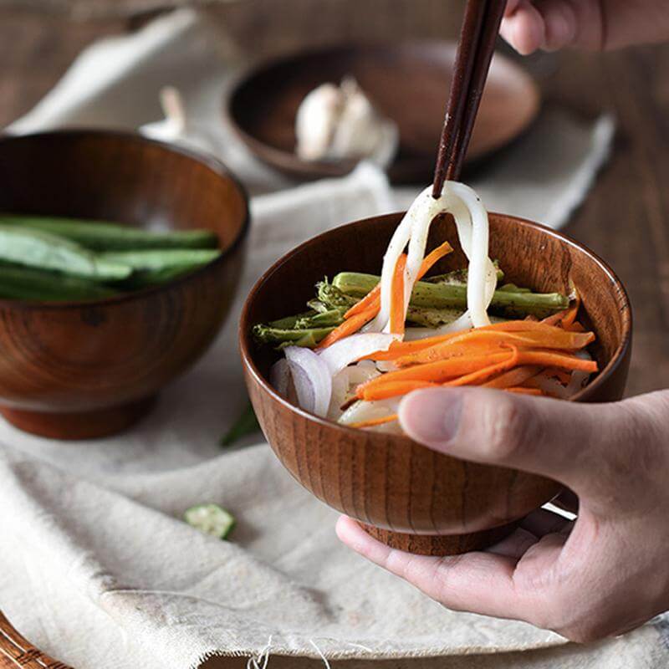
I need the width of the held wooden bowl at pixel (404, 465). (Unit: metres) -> 0.101
